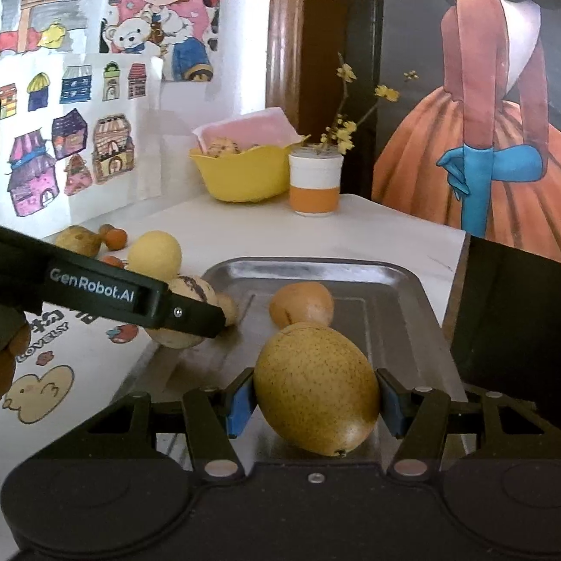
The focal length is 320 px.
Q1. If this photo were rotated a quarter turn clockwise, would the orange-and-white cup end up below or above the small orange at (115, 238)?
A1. Below

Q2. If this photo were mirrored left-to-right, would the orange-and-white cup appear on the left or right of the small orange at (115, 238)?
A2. Left

